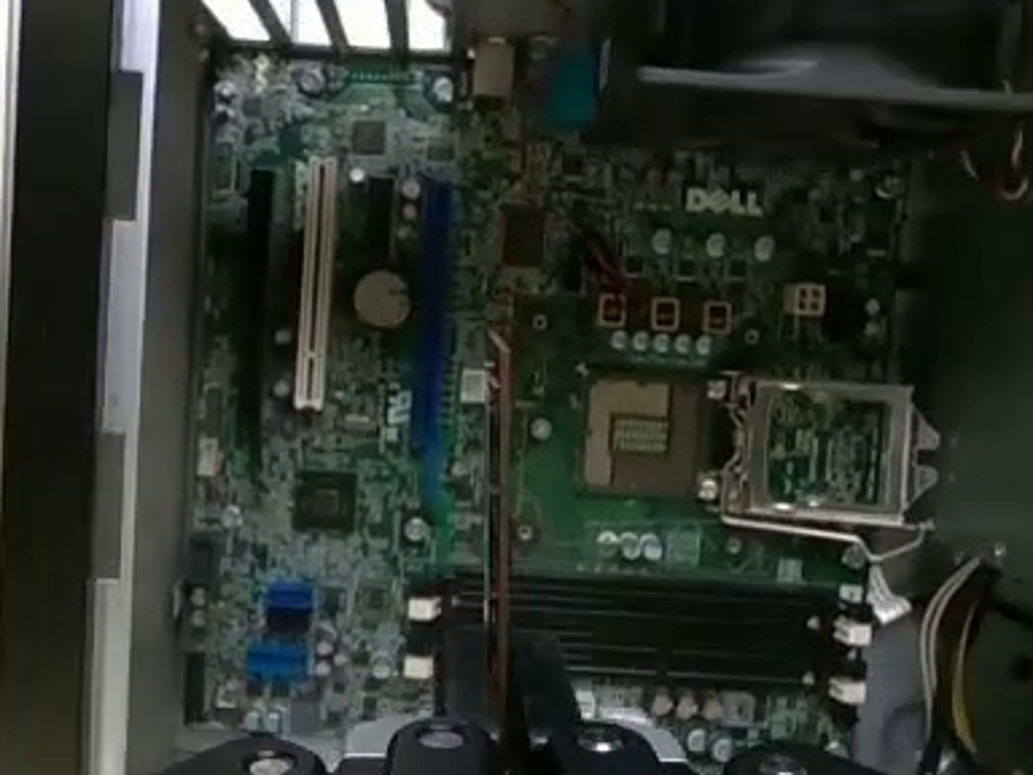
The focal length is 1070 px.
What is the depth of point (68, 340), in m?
0.222
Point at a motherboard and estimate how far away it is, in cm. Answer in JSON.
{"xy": [507, 335], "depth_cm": 37.5}
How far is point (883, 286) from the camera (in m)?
0.373
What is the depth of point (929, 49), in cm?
23.2
